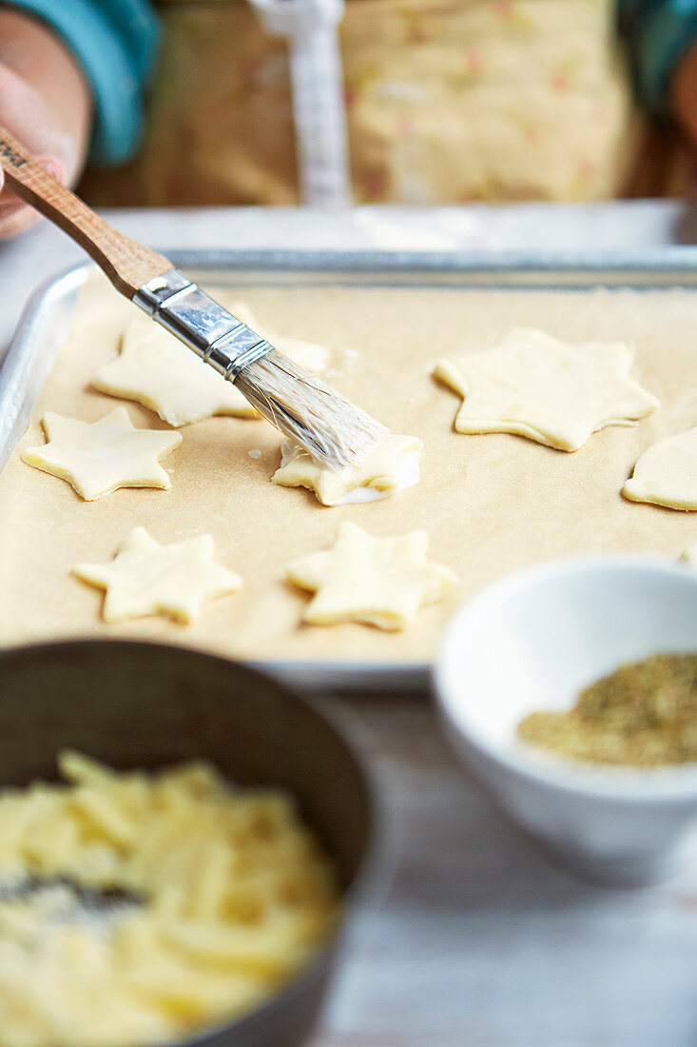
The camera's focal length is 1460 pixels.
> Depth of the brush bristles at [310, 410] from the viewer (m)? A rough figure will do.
0.49 m
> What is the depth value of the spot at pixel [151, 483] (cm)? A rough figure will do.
50 cm
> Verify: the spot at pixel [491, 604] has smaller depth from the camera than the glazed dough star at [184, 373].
yes
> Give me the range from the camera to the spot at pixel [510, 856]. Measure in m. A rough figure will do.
0.38 m
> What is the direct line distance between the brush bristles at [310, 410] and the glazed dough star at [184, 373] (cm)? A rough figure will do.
8 cm
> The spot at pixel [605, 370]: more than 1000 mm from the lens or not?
no
